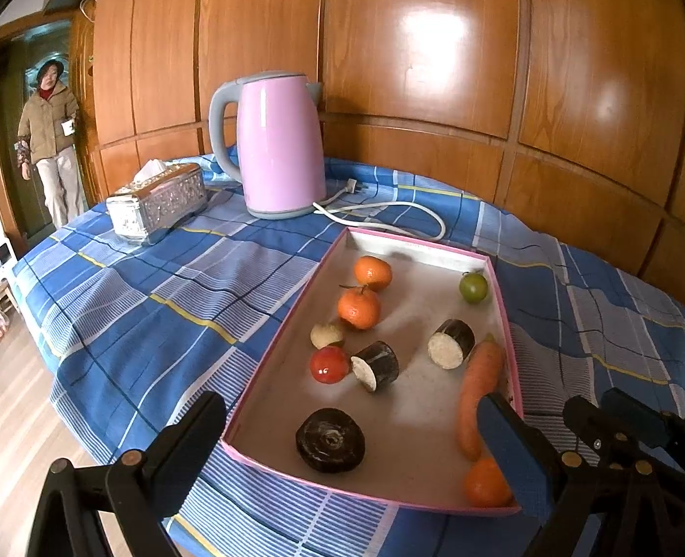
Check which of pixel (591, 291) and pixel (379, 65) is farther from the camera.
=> pixel (379, 65)
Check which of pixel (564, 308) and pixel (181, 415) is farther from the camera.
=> pixel (564, 308)
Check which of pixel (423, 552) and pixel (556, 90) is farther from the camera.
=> pixel (556, 90)
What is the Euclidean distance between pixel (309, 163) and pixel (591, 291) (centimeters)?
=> 49.1
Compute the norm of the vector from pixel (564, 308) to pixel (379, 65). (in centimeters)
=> 52.4
